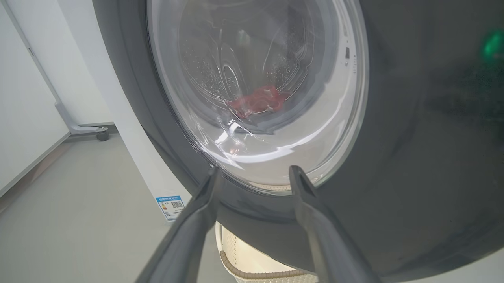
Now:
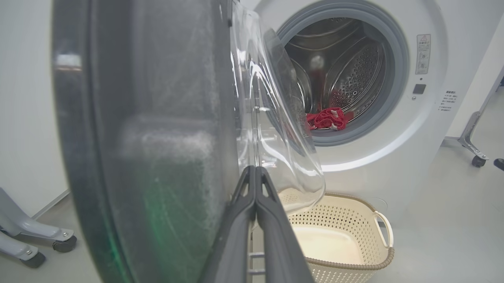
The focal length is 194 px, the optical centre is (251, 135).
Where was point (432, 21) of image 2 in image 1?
out of view
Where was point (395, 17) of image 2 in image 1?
out of view
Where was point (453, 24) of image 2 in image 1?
out of view
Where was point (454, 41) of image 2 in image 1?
out of view
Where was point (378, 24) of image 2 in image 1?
out of view
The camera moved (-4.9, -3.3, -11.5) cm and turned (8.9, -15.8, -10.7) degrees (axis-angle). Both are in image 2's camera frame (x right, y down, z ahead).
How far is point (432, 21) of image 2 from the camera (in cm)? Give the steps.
In image 1: out of view, so can't triangulate
Depth ≈ 30.8 cm
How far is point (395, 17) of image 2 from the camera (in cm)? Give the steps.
In image 1: out of view, so can't triangulate
Depth ≈ 32.3 cm
